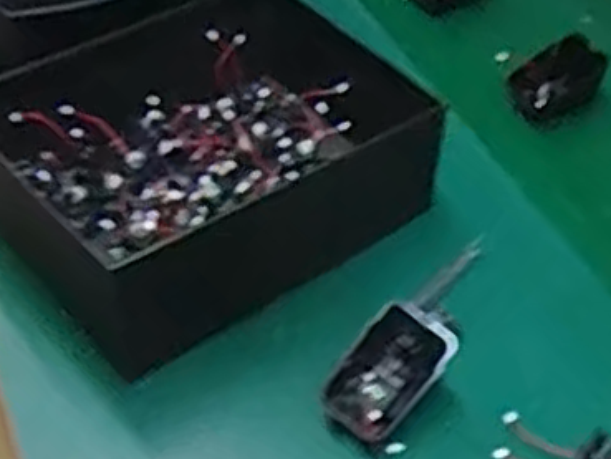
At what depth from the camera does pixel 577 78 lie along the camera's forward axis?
0.743m

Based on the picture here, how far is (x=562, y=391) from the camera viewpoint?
1.878 ft

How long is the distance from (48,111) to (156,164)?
7.3 centimetres

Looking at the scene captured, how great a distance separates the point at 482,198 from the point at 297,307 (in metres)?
0.137

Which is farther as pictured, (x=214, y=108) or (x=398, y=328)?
(x=214, y=108)

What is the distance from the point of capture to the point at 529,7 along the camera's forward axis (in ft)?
2.838

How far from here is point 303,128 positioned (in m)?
0.692

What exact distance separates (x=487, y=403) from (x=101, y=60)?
1.023 feet

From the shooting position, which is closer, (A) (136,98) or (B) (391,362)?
(B) (391,362)

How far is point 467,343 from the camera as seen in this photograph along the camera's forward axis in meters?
0.593

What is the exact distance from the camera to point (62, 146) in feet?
2.128

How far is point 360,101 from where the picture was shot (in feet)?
2.241

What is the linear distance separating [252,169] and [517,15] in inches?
12.74

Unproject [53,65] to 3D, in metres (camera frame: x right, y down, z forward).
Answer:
(-0.151, -0.098, 0.632)

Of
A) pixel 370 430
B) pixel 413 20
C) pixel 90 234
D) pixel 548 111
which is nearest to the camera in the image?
pixel 370 430

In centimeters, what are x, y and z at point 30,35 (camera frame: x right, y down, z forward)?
(-17.4, -12.3, 66.8)

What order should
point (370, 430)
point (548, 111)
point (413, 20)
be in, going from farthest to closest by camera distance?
point (413, 20), point (548, 111), point (370, 430)

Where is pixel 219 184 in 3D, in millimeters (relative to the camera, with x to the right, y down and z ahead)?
(-50, -26, 605)

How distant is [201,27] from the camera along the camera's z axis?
2.253 feet

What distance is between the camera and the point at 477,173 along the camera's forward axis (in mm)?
648

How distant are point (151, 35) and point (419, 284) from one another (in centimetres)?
23.2

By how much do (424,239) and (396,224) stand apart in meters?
0.020

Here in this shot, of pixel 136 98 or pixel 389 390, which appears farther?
pixel 136 98
